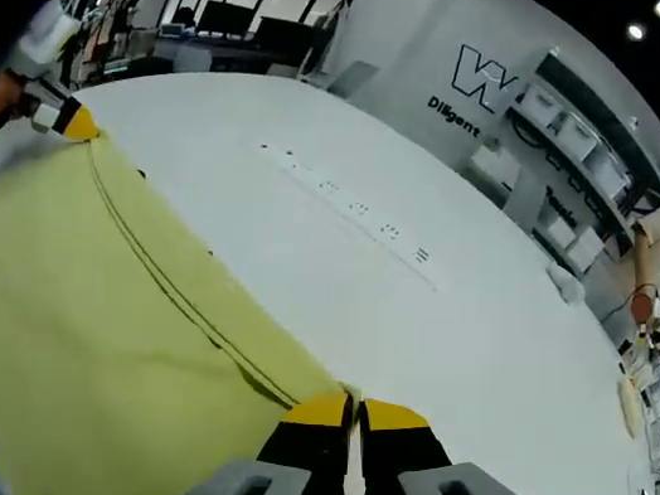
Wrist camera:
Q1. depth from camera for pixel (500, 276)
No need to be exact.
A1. 0.33m.

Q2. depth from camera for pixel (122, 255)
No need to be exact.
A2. 0.13m.

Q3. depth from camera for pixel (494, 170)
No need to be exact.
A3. 1.53m.

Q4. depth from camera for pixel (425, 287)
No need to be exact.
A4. 0.23m.

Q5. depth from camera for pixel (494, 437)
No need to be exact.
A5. 0.13m.

